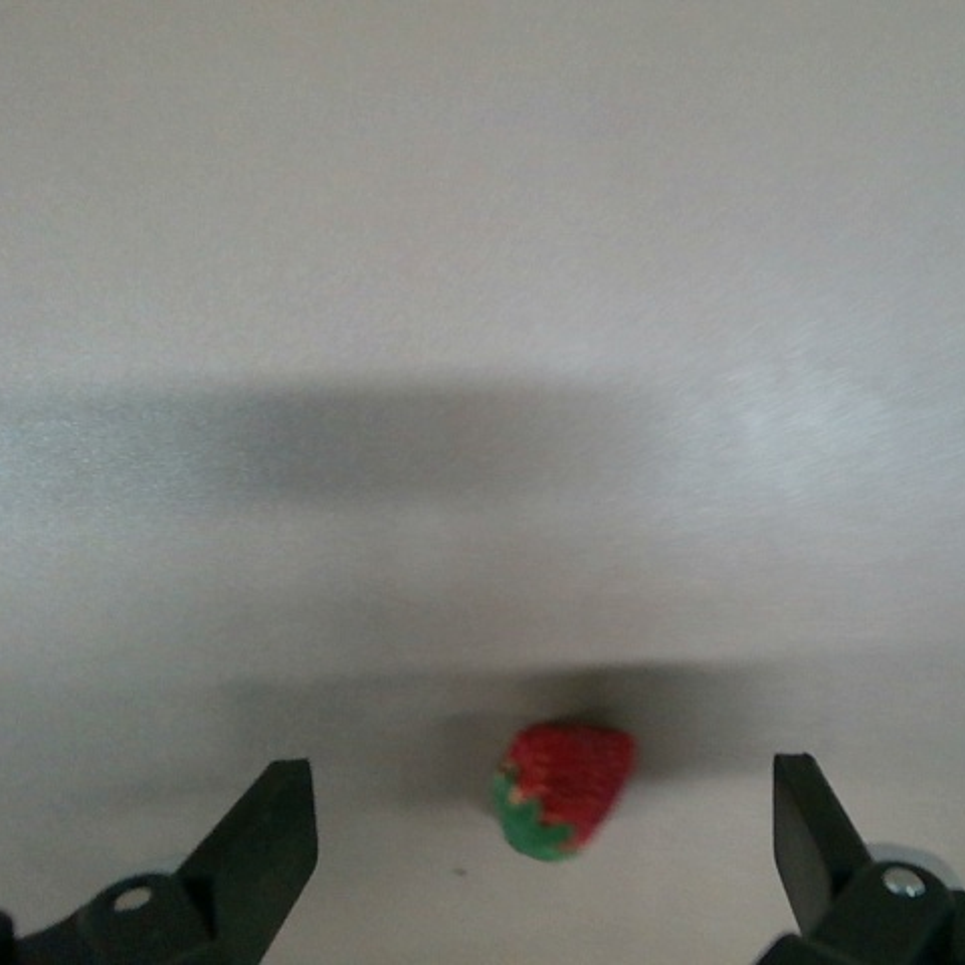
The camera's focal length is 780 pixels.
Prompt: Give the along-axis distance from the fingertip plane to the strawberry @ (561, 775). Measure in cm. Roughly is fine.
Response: 2 centimetres

